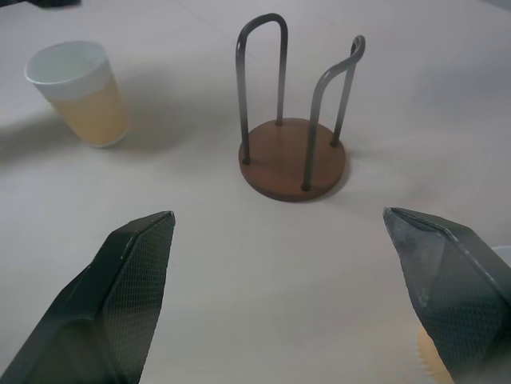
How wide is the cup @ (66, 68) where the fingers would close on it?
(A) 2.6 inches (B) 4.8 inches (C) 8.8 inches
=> (A)
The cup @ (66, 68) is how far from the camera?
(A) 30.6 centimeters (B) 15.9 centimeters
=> (A)
